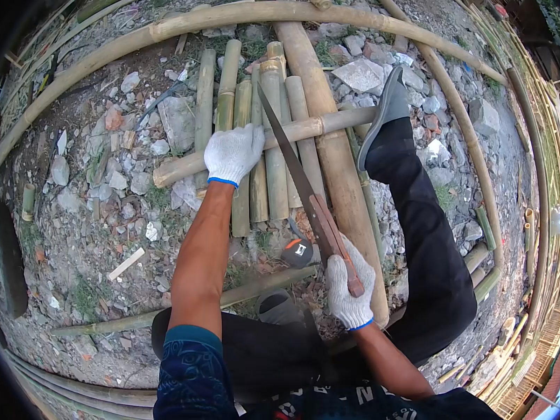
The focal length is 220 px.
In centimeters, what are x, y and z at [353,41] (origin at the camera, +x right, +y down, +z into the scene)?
(24.1, -58.8, 54.3)

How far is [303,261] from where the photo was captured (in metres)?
0.53

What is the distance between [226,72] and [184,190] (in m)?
0.32

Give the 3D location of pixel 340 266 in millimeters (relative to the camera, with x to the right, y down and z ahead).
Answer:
(85, 81, 288)

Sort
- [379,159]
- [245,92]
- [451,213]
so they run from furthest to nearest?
[451,213] > [245,92] > [379,159]

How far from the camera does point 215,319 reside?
0.793 ft

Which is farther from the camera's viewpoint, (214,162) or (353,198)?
(353,198)

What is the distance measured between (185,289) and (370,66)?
0.77 metres

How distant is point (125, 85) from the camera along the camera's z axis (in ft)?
1.49

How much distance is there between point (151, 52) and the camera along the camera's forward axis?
475 mm

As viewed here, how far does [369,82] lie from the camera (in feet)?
1.78

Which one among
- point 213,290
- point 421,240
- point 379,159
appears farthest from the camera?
point 379,159

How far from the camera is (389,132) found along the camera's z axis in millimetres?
382

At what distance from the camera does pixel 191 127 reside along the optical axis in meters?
0.50

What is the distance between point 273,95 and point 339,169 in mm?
237

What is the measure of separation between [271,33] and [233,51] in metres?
0.17

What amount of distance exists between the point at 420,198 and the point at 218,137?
1.340 feet

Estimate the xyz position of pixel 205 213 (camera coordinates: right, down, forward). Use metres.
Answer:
(-0.125, 0.006, 0.345)

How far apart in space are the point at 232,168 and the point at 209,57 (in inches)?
15.05

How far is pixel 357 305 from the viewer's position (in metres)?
0.29

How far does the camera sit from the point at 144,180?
496mm

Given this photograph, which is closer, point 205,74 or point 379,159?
point 379,159

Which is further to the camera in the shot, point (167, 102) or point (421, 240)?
point (167, 102)
